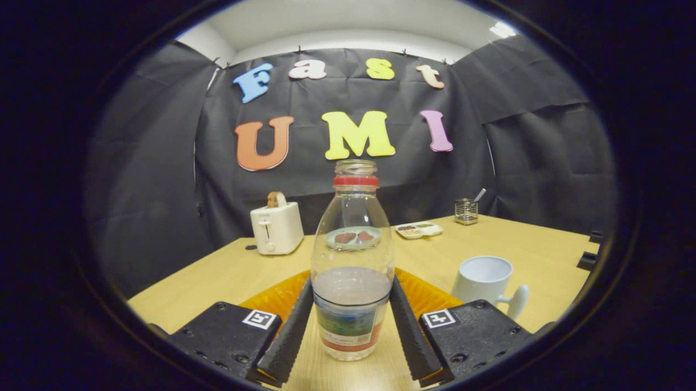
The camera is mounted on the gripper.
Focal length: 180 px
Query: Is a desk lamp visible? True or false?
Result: false
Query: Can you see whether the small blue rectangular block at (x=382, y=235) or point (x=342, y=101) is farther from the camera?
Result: no small blue rectangular block visible
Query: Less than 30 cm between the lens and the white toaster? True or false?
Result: false
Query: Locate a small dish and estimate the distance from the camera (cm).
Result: (x=418, y=229), 59 cm
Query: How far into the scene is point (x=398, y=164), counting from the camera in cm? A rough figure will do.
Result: 86 cm
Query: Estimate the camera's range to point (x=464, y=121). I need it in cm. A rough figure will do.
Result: 94 cm
